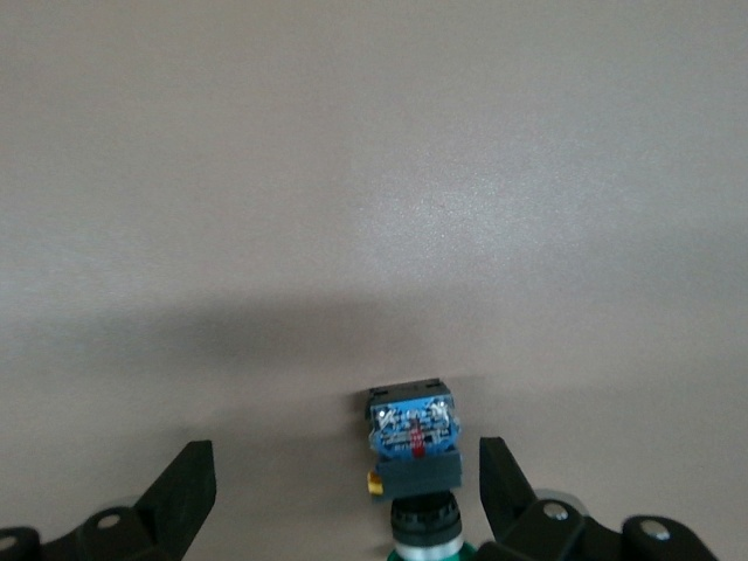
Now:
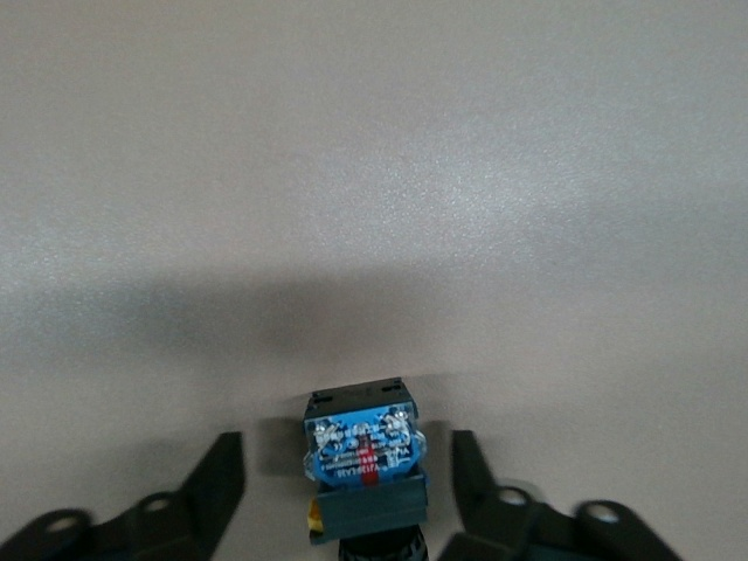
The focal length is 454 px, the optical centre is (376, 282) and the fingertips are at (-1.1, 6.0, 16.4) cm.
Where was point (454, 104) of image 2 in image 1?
[482, 166]
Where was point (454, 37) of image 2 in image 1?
[482, 116]
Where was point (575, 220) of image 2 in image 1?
[577, 256]
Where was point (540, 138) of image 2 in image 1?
[549, 192]
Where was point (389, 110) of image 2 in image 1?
[432, 170]
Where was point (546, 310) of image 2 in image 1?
[554, 326]
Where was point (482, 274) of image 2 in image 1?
[503, 297]
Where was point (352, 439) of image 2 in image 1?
[405, 422]
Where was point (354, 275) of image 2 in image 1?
[403, 297]
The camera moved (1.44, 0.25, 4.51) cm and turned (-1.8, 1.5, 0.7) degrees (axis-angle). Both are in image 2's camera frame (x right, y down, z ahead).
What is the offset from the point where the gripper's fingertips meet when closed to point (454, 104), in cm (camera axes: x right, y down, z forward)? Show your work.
In image 1: (482, 166)
Lens distortion: small
Without the rotation = (482, 166) rotated by (1.8, -1.5, -0.7) degrees = (469, 150)
Disparity in y = 150 − 104 = 46 px
Pixels from centre = 150 − 282 = -132 px
Depth = (focal length × move down − pixels from centre × move ahead) / disparity = (454 × 0.25 − (-132) × 4.51) / 46 = (113.5 − (-595.32)) / 46 = 708.82 / 46 = 15.4 cm
Right of the camera = (x − centre x) × depth / focal length = (454 − 376) × 15.4 / 454 = 2.6 cm
Down from the camera = (y − centre y) × depth / focal length = (104 − 282) × 15.4 / 454 = -6.0 cm
From the fingertips = (right, down, depth) − fingertips = (2.6, -6.0, 15.4) − (-1.1, 6.0, 16.4) = (3.7, -12.0, -1.0) cm
Between the fingers? no
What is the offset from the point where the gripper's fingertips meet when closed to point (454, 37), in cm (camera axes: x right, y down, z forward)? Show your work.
In image 1: (482, 116)
Lens distortion: small
Without the rotation = (482, 116) rotated by (1.8, -1.5, -0.7) degrees = (469, 99)
Disparity in y = 99 − 37 = 62 px
Pixels from centre = 99 − 282 = -183 px
Depth = (focal length × move down − pixels from centre × move ahead) / disparity = (454 × 0.25 − (-183) × 4.51) / 62 = (113.5 − (-825.33)) / 62 = 938.83 / 62 = 15.1 cm
Right of the camera = (x − centre x) × depth / focal length = (454 − 376) × 15.1 / 454 = 2.6 cm
Down from the camera = (y − centre y) × depth / focal length = (37 − 282) × 15.1 / 454 = -8.1 cm
From the fingertips = (right, down, depth) − fingertips = (2.6, -8.1, 15.1) − (-1.1, 6.0, 16.4) = (3.7, -14.1, -1.3) cm
Between the fingers? no
